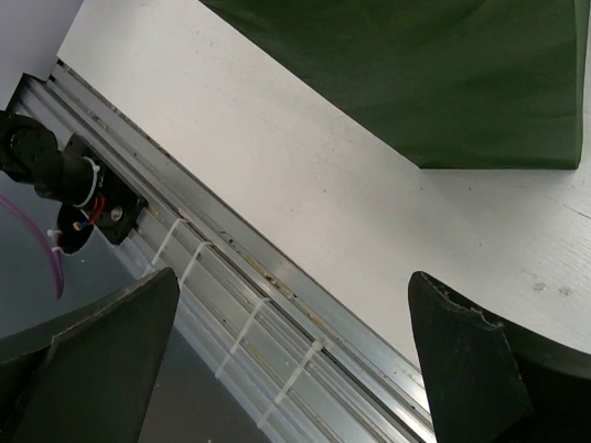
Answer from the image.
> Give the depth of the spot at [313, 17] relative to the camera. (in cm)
Approximately 13.3 centimetres.
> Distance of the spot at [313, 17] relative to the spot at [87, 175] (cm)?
~48.5 centimetres
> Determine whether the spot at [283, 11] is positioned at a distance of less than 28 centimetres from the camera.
Yes.
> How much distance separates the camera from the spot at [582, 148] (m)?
That's 0.287 metres.
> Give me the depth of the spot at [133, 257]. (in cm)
Somewhere near 51.8 centimetres.
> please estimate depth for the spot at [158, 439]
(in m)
The spot at [158, 439] sits about 0.440 metres away.
